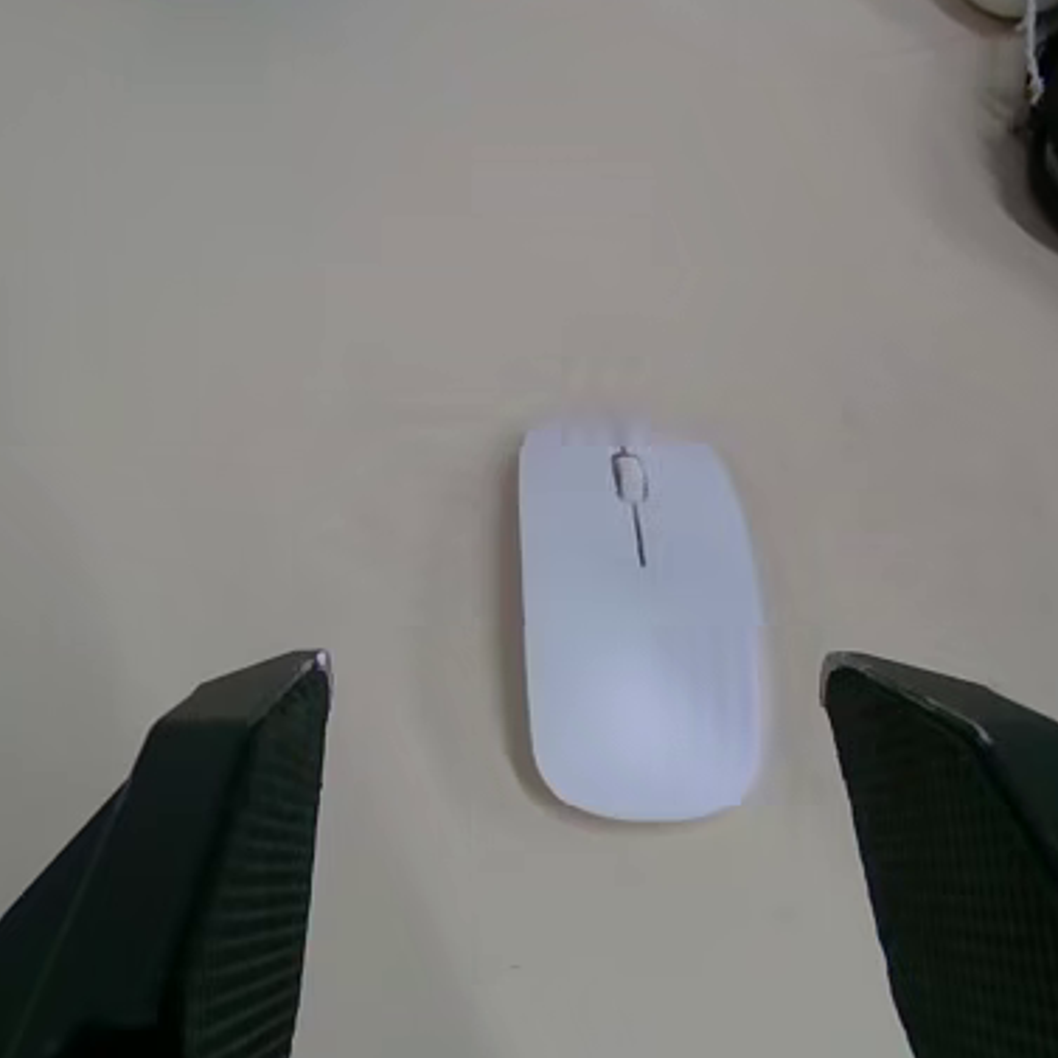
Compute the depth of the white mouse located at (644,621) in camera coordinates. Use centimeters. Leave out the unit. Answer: 24.7
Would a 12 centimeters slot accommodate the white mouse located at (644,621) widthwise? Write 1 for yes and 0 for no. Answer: 1
